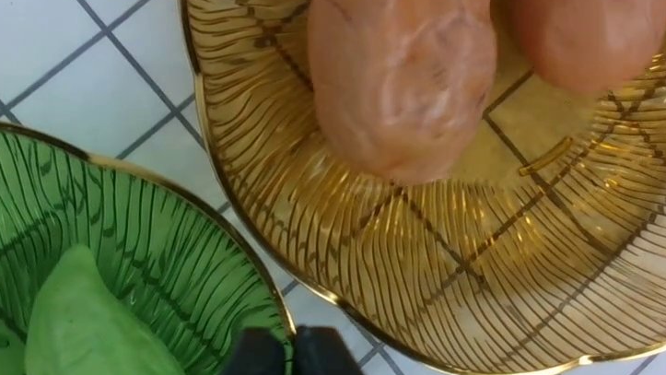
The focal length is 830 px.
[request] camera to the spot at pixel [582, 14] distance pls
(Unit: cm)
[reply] 29.9 cm
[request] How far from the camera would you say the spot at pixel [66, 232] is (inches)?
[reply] 11.6 in
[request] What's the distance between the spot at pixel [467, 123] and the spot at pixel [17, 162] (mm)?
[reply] 153 mm
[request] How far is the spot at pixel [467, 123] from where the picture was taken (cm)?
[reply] 29.0 cm
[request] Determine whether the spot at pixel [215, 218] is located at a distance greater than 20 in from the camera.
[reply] nope
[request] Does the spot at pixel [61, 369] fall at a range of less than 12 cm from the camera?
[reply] nope
